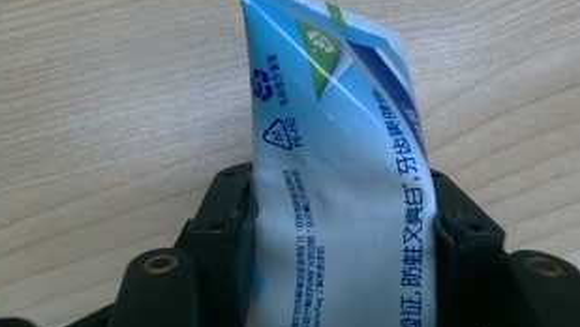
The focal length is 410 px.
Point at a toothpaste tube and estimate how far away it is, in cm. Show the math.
Location: (344, 307)
Edges: (254, 178), (428, 170)
Size in pixels = sqrt((428 - 254)**2 + (178 - 170)**2) = 174 px
Actual size ~ 3.2 cm
Distance = focal length * actual size / size in pixels = 410 * 3.2 / 174 = 7.5 cm
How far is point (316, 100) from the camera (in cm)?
7.1
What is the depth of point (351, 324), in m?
0.07
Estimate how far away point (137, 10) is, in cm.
12.3
